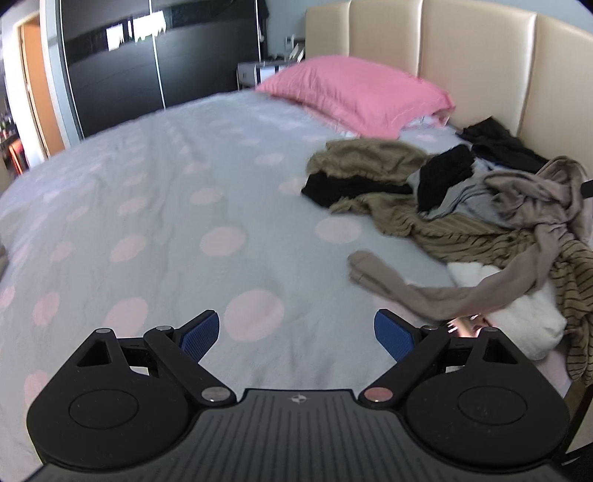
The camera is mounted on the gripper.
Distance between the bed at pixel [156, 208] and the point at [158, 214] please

approximately 30 mm

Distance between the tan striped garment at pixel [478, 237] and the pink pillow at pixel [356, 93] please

approximately 646 mm

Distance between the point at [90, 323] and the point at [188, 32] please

approximately 2209 mm

